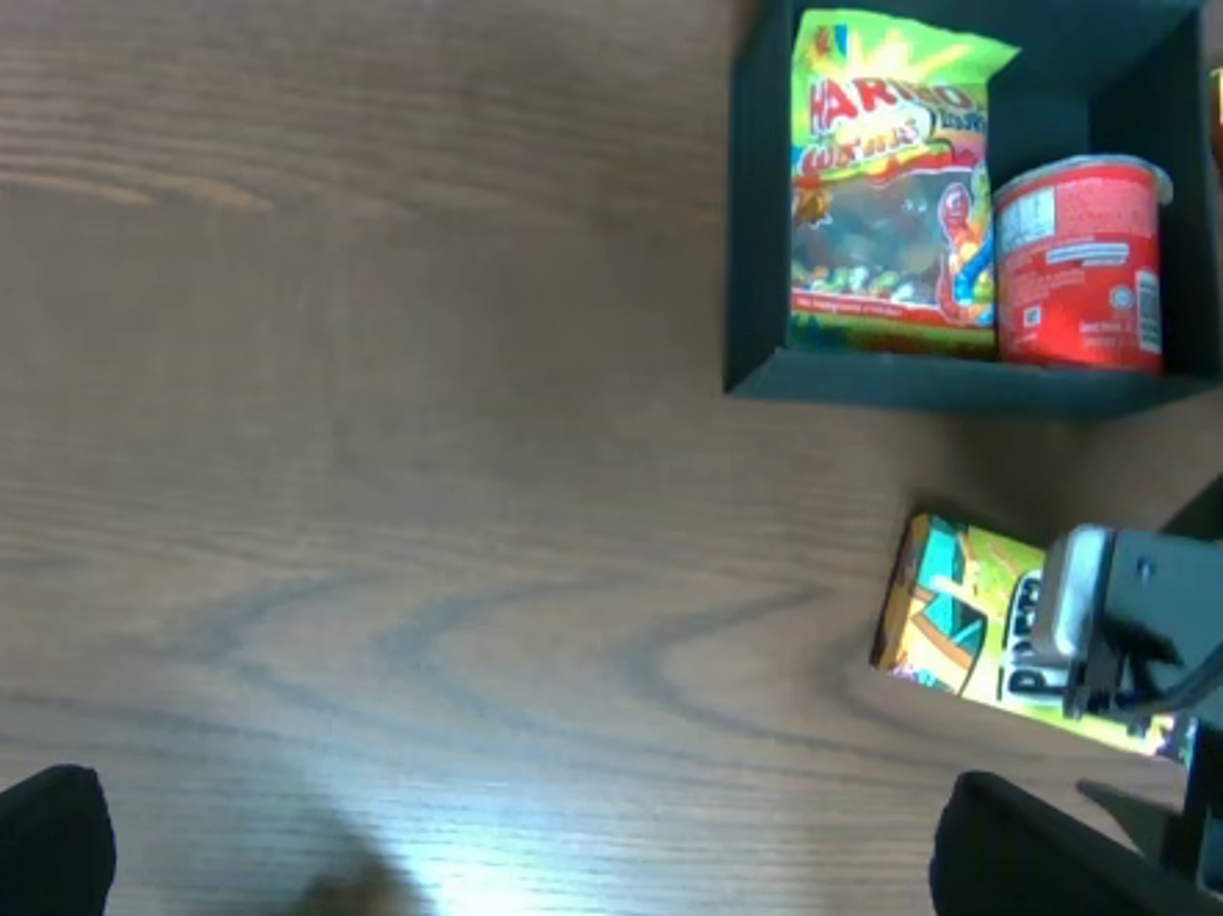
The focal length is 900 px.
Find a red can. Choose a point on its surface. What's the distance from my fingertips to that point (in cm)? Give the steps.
Where the fingertips would meet: at (509, 816), depth ≈ 9.5 cm
Red can: at (1077, 211), depth ≈ 40.0 cm
Forward = object depth − fingertip depth = 40.0 − 9.5 = 30.5 cm
Right of the fingertips ≈ 25.2 cm
Down from the fingertips ≈ -16.3 cm
Total distance = √(forward² + right² + down²) = √(30.5² + 25.2² + (-16.3)²) = 42.8 cm
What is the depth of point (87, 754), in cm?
42.0
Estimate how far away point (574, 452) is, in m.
0.449
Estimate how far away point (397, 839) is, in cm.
42.2
